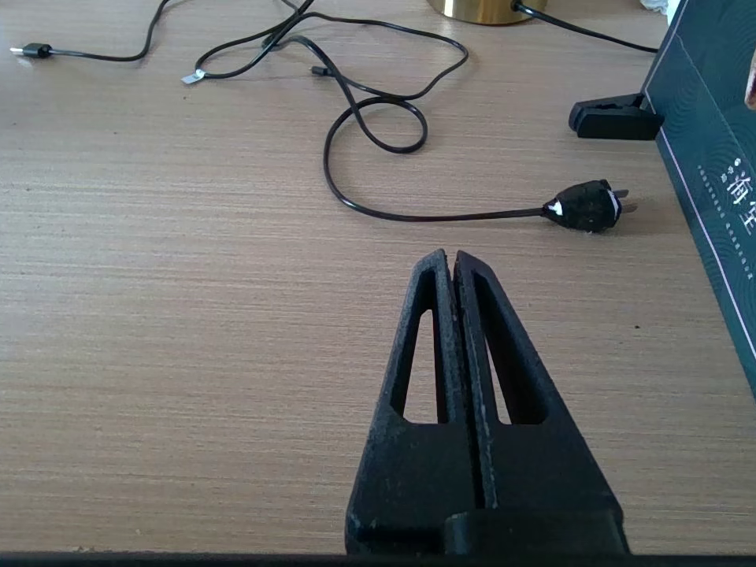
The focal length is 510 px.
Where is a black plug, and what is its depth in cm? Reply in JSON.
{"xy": [586, 207], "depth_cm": 33.9}
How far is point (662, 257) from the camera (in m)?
0.339
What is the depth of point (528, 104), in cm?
42.8
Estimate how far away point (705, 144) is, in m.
0.339
